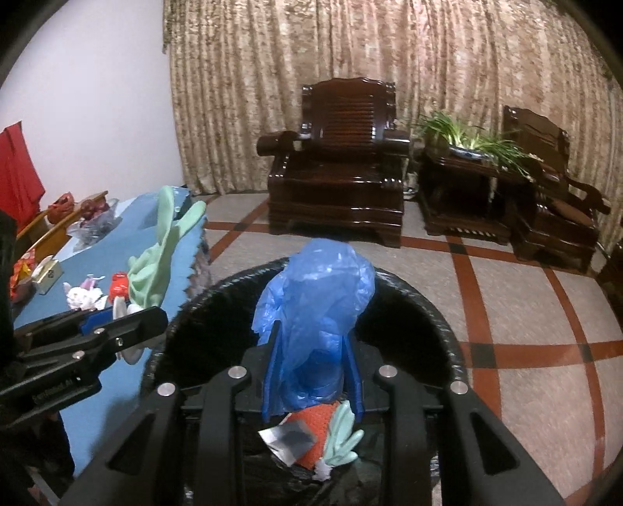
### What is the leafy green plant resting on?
A dark wooden side table

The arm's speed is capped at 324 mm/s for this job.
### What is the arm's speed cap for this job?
324 mm/s

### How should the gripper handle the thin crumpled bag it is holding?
Keep a gentle but steady grip so the thin plastic neither tears nor slips out.

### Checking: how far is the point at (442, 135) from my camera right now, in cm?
Approximately 119.7 cm

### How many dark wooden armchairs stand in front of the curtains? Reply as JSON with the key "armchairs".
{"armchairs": 2}

